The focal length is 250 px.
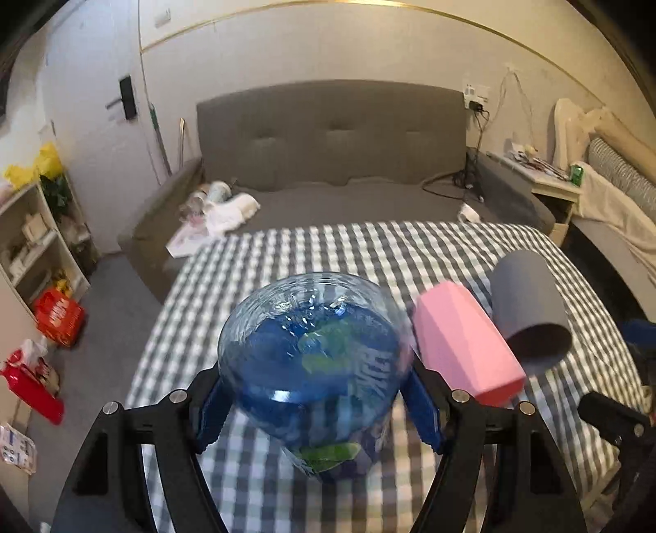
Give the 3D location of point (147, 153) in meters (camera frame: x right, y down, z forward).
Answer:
(-0.891, -0.659, 0.956)

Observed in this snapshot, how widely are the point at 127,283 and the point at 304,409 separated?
148.5 centimetres

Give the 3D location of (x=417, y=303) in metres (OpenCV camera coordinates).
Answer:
(0.075, 0.017, 0.182)

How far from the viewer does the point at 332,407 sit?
0.228 ft

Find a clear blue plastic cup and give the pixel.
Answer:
(316, 361)

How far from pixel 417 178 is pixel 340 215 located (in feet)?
1.485

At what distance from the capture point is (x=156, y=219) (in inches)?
26.93

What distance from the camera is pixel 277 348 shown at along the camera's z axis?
0.081 m

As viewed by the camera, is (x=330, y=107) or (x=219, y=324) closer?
(x=219, y=324)

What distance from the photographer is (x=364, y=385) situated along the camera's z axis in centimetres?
7.4

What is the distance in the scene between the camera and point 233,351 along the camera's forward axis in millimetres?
83

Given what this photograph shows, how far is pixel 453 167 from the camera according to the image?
910 mm

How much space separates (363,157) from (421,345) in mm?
930

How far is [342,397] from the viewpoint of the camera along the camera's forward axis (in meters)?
0.071

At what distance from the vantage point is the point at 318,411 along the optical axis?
6.9cm

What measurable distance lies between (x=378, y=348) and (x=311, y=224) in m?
0.688

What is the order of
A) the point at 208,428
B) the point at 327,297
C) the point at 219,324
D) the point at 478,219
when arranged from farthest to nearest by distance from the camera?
1. the point at 478,219
2. the point at 219,324
3. the point at 327,297
4. the point at 208,428

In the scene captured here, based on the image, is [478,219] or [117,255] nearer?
[478,219]
